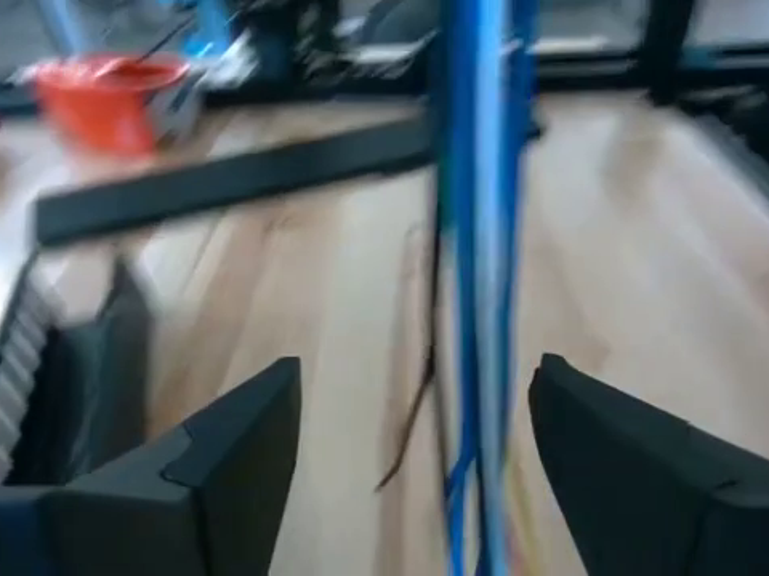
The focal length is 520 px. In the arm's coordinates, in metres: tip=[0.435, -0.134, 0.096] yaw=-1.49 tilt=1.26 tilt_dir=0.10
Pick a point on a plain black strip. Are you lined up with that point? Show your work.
Plain black strip: at (116, 207)
Spot straight below the gripper: below the picture
Gap right in the picture ~ -0.190 m
Gap up in the picture ~ 0.246 m
Picture right, in the arm's axes = (cos(yaw), sin(yaw)) = (cos(-1.49), sin(-1.49)) = (0.081, -0.997)
Picture up, in the arm's axes = (-sin(yaw), cos(yaw)) = (0.997, 0.081)
Move = gap right * picture right + gap up * picture up = -0.190 * (0.081, -0.997) + 0.246 * (0.997, 0.081) = (0.230, 0.209) m
Target = tip + move = (0.435, -0.134) + (0.230, 0.209) = (0.665, 0.075) m
Length of the move = sqrt(0.230**2 + 0.209**2) = 0.311 m
Lined up (within 0.02 m)? 0.311 >= 0.02, so no
